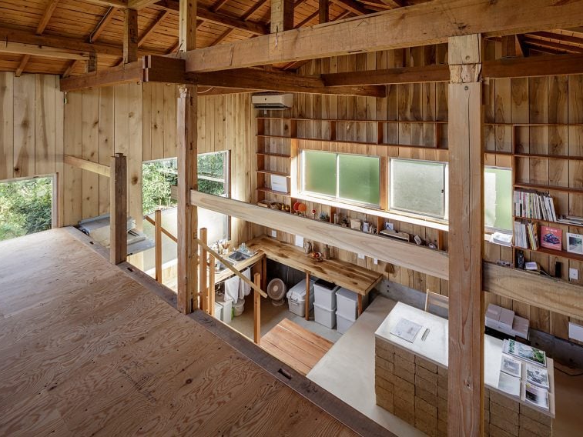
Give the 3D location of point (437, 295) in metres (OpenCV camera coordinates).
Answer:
(2.01, 1.05, 4.63)

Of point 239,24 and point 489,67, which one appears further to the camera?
point 239,24

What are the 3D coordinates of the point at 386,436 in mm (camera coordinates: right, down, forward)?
(447, 1026, 1586)

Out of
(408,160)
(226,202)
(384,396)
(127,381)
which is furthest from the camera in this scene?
(408,160)

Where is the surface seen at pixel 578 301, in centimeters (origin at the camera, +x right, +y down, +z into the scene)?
(98, 29, 114)

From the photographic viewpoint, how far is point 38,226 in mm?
4648

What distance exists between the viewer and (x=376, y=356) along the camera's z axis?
363 centimetres

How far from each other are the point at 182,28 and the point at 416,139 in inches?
166

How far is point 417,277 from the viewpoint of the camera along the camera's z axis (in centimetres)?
594

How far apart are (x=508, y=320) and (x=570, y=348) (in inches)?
32.6

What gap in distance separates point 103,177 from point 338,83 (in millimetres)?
3518

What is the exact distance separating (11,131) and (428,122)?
221 inches

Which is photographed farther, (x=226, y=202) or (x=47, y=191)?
(x=47, y=191)

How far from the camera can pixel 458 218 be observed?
4.23 feet

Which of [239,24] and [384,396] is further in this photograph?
[239,24]

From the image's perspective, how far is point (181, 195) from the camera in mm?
2639

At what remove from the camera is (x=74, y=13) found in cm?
348

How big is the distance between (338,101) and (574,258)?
175 inches

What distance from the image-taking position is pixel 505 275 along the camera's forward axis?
1263 millimetres

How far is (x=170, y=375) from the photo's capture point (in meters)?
2.01

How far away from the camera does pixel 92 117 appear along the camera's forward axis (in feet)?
15.2

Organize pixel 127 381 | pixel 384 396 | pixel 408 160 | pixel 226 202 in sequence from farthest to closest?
pixel 408 160 → pixel 384 396 → pixel 226 202 → pixel 127 381

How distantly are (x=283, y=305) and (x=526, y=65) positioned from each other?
242 inches
